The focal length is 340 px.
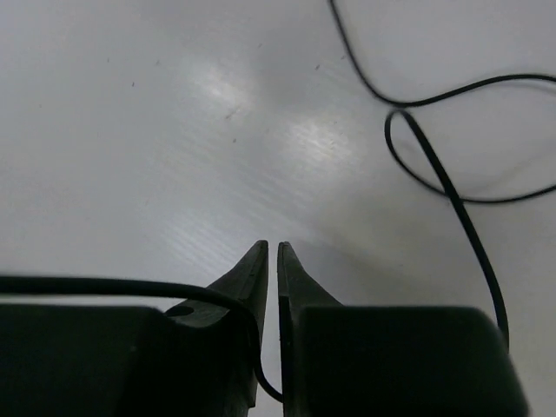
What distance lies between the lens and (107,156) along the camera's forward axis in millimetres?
209

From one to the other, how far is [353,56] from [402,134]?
0.155 feet

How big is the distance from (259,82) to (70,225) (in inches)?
6.01

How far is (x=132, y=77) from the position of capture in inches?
7.91

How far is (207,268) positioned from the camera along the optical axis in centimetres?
20.1

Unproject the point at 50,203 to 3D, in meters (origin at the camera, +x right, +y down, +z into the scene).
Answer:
(-0.155, -0.002, 0.222)

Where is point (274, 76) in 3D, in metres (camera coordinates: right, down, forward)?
(-0.006, -0.069, 0.182)

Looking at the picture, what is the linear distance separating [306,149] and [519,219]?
0.109 meters

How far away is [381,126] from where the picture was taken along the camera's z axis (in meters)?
0.173

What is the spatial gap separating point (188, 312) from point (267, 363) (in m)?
0.141

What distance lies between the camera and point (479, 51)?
0.160 meters

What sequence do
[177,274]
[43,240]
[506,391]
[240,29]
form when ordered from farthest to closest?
[43,240] → [177,274] → [240,29] → [506,391]

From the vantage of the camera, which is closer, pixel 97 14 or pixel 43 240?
pixel 97 14

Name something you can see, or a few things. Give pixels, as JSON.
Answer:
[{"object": "cord", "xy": [114, 285]}]

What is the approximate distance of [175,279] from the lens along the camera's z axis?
0.206m

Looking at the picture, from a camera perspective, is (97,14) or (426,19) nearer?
(426,19)

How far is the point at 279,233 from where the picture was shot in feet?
0.621

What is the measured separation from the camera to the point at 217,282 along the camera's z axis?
0.324 feet
